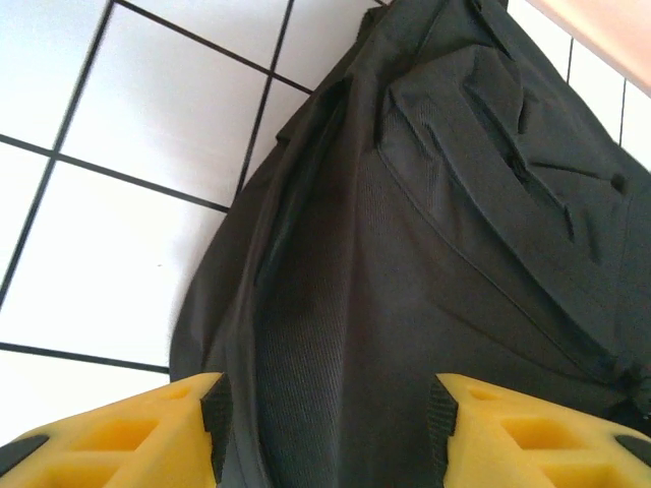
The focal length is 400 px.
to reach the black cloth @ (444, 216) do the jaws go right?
yep
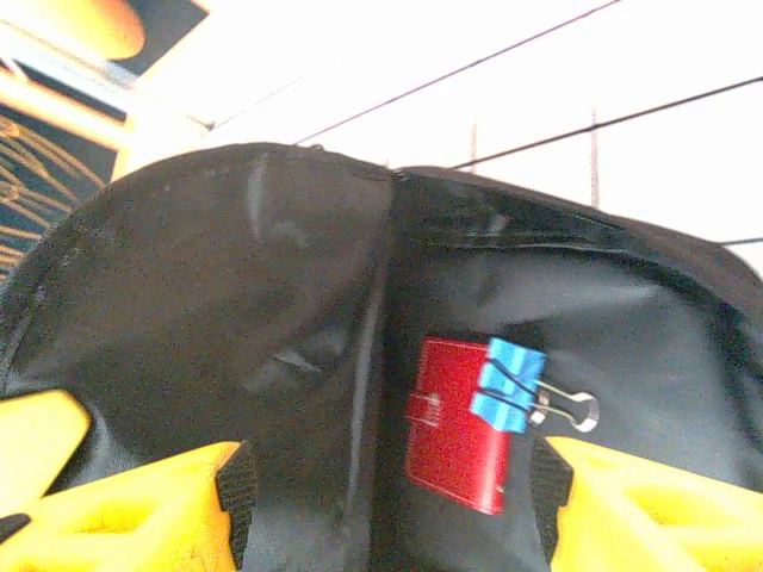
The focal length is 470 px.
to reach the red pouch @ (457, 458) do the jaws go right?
yep
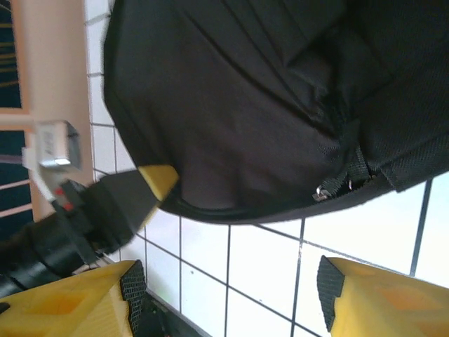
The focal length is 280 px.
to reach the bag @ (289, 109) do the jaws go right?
yep
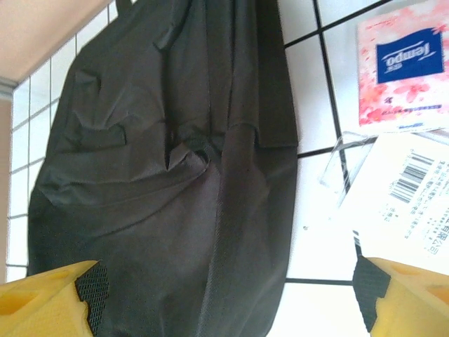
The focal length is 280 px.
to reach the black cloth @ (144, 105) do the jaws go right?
nope
